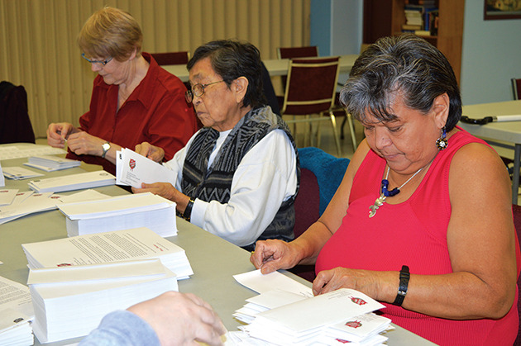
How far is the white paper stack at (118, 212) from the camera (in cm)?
166.0
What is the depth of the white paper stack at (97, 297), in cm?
110.1
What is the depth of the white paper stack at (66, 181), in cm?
228.1
